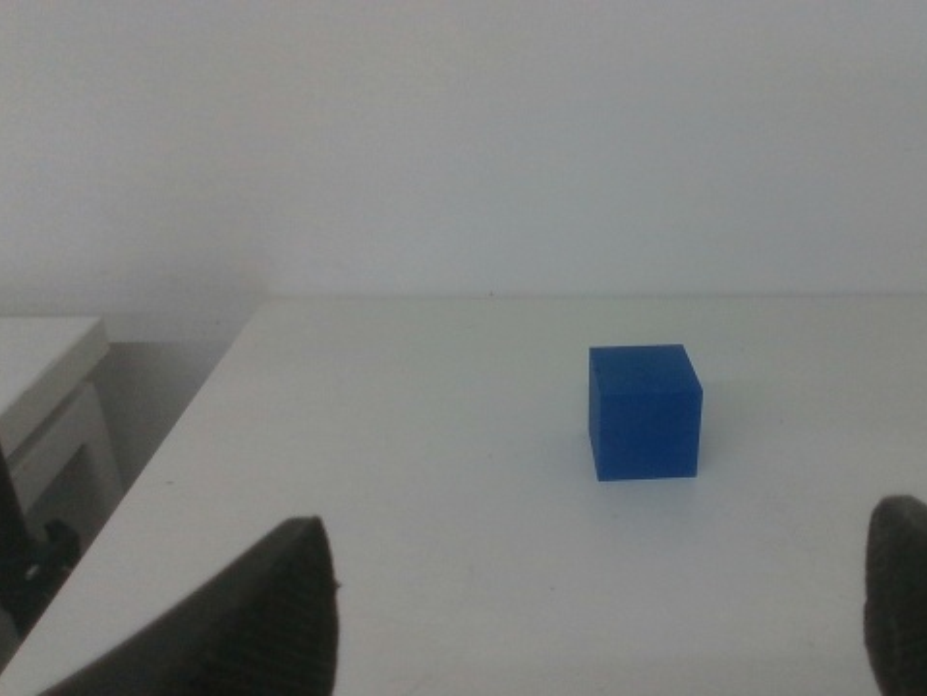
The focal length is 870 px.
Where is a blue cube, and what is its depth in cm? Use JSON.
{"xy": [646, 410], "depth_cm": 41.6}
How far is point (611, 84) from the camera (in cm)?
58.3
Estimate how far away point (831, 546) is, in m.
0.392
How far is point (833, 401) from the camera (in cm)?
51.1
